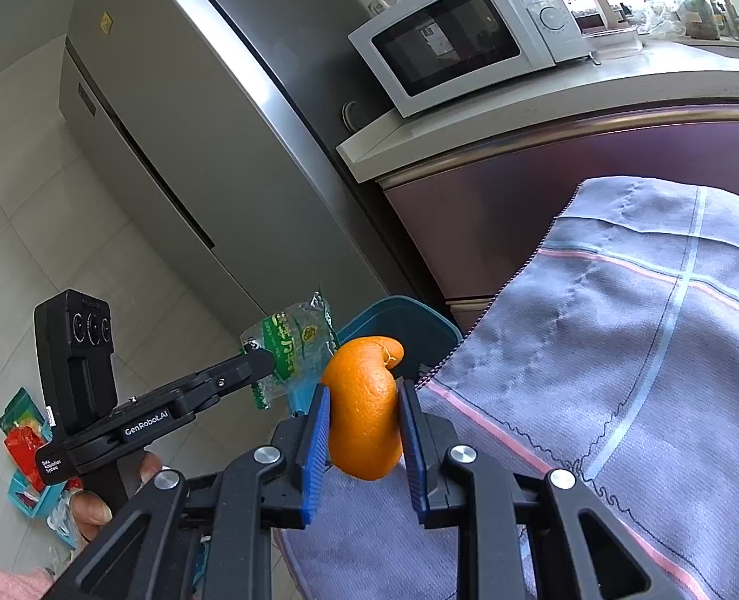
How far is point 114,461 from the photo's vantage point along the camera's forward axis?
0.122 meters

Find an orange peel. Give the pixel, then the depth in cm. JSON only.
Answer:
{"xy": [365, 413], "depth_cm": 11.0}

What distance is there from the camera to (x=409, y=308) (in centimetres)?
41.2

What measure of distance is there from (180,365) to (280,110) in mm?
1134

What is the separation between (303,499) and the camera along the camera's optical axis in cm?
6.4

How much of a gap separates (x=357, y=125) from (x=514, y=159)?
13.72 inches

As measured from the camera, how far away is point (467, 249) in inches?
24.30

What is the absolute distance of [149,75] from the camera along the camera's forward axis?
0.482m

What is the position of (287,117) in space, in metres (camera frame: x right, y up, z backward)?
(-0.144, 0.327, -0.515)

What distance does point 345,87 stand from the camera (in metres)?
0.634

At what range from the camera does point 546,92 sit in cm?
34.7

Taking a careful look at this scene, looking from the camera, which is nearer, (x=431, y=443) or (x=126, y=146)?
(x=431, y=443)

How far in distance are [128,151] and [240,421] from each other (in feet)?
3.980

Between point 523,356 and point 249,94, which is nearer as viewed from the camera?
point 523,356

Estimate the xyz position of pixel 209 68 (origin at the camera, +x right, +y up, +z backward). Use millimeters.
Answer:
(-280, 416, -434)

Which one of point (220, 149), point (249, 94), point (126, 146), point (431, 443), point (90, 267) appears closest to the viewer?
point (431, 443)

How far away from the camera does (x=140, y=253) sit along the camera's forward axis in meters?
1.116

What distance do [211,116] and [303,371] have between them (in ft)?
1.877
